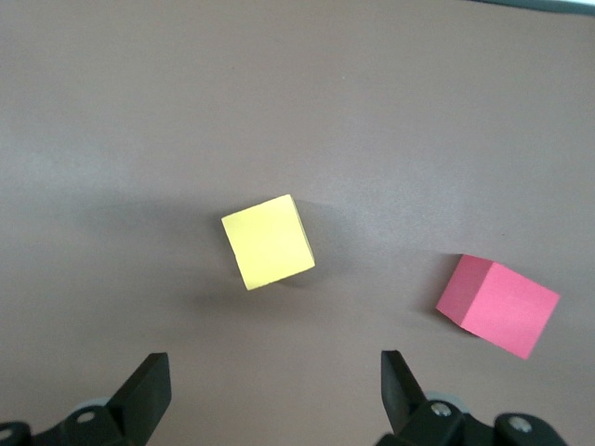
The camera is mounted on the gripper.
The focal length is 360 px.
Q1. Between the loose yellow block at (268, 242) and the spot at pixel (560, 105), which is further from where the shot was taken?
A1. the spot at pixel (560, 105)

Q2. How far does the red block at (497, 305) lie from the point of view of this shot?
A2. 11.2 in

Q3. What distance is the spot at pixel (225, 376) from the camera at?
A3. 13.8 in

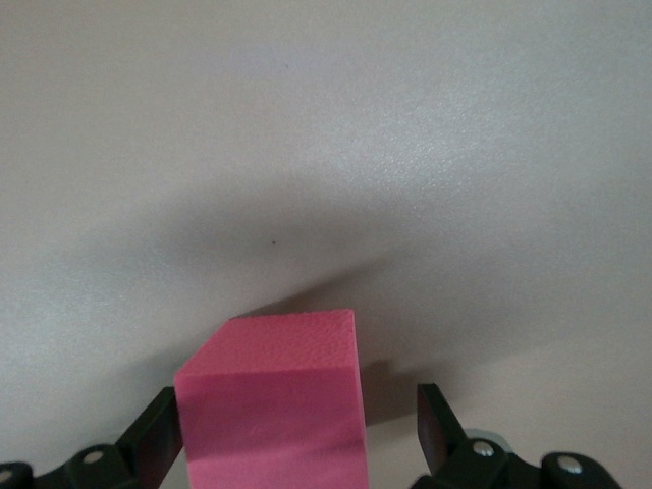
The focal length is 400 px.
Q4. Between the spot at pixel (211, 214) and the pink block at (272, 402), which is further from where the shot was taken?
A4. the spot at pixel (211, 214)

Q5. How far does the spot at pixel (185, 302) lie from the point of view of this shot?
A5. 7.2 in

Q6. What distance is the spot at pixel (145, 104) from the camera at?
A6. 6.8 in

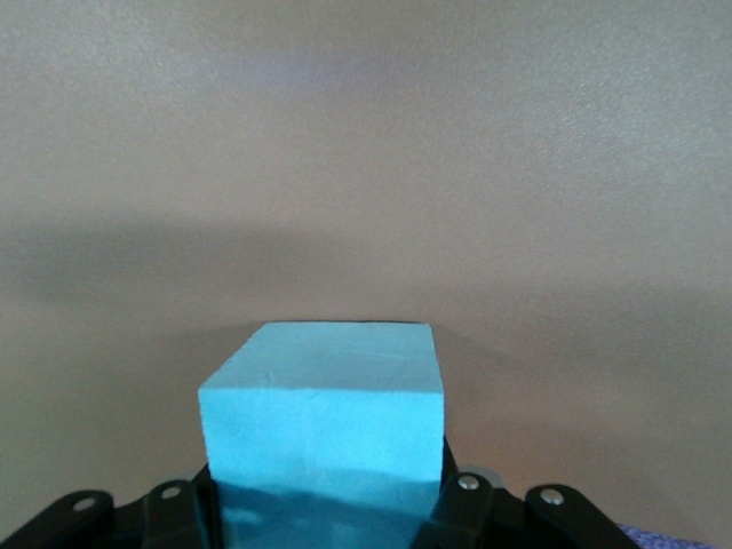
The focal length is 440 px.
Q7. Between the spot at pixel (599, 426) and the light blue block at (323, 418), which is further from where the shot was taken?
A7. the spot at pixel (599, 426)

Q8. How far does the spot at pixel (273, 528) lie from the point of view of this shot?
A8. 4.6 in

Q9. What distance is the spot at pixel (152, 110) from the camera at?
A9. 6.3 in

